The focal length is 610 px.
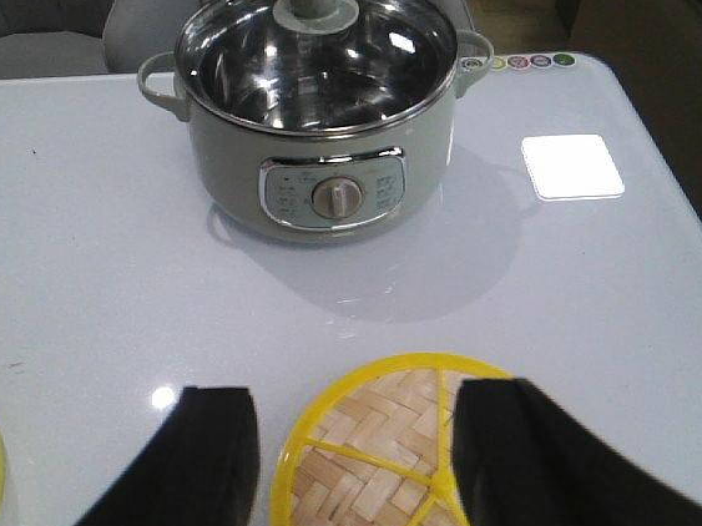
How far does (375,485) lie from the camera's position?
0.40 meters

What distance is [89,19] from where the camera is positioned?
129.6 cm

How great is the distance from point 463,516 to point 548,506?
32.4cm

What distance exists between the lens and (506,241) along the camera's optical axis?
579 millimetres

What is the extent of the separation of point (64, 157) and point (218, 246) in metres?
0.22

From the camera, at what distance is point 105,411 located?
46.7 cm

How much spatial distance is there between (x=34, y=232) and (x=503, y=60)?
56.8cm

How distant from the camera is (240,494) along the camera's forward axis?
97 mm

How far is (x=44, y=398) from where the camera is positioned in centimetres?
47.3

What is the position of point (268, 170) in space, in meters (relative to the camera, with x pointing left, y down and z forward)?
(0.064, -0.072, 0.475)

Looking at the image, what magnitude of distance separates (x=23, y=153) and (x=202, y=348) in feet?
1.07

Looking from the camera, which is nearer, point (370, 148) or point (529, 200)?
point (370, 148)

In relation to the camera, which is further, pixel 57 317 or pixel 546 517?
pixel 57 317

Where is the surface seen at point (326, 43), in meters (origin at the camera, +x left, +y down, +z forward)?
(0.020, -0.177, 0.496)

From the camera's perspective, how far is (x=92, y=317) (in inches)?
20.50

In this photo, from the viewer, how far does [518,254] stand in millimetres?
569
